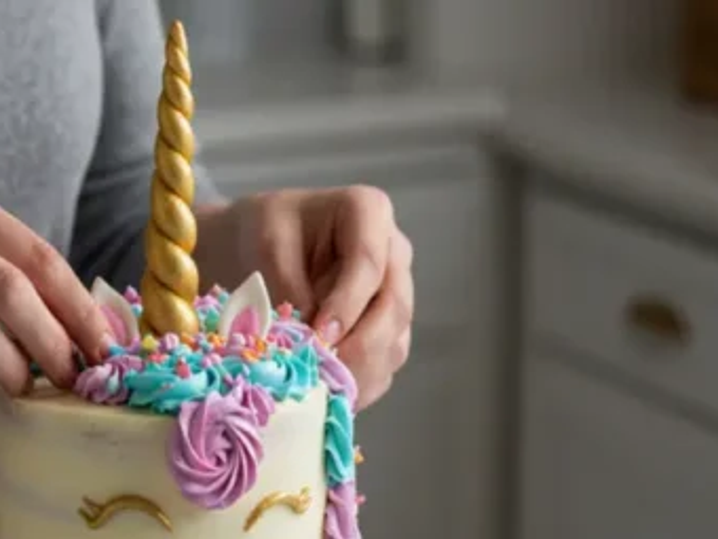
### Quick one: is the buttercream swirl at (218, 447) under 0.07 m wide?
yes

### From the camera, how far is the buttercream swirl at (218, 447)? [m] Roughly is fine.
around 1.5 m

